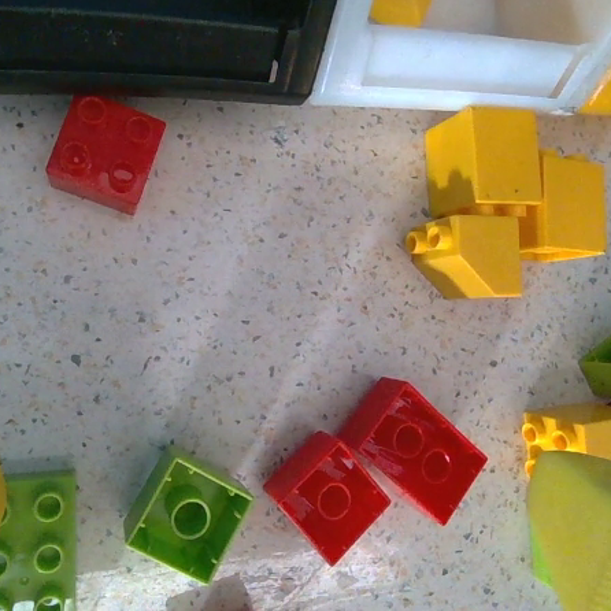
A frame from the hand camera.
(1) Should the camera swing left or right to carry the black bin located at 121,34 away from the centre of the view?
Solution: Right.
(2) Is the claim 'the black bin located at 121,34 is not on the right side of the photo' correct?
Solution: Yes.
